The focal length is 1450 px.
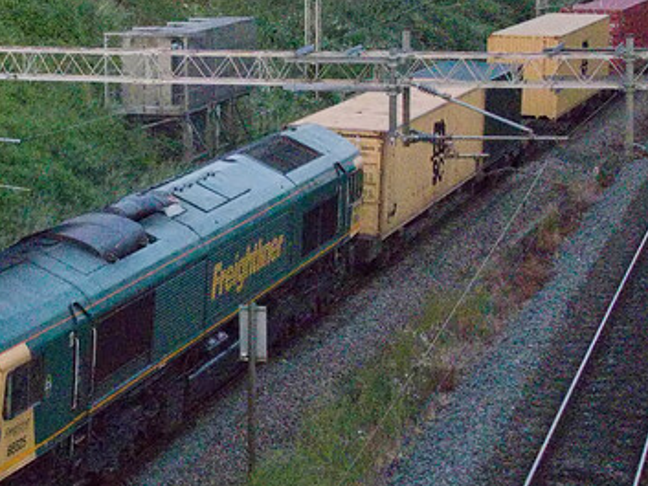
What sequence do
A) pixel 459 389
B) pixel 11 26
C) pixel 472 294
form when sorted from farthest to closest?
1. pixel 11 26
2. pixel 472 294
3. pixel 459 389

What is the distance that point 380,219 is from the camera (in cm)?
2602

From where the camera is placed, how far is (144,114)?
34.9 meters

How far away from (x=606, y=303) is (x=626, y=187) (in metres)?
9.76

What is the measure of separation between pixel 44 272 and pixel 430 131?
13.9m

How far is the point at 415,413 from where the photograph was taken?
19442mm

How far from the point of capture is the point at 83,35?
135 ft

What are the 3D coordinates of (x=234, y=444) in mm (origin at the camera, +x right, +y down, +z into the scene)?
(-1141, 2558, 18345)

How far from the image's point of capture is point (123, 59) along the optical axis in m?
32.7

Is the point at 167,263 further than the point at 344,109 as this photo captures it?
No

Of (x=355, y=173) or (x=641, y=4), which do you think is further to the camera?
(x=641, y=4)

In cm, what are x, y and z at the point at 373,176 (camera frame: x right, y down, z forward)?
(87, -117, 2579)

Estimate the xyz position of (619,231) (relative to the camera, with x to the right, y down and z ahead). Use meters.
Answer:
(6.01, -0.23, 30.19)

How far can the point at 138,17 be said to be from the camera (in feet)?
152

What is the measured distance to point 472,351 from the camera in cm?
2222

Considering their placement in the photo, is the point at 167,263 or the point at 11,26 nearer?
the point at 167,263

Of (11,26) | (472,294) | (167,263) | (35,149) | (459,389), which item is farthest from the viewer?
(11,26)

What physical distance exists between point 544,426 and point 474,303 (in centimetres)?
513

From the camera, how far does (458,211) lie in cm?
3213

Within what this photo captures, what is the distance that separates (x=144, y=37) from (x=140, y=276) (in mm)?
18182

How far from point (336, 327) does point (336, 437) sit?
5.73 m

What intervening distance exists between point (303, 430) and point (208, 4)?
34.2 meters

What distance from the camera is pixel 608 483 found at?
56.9 feet
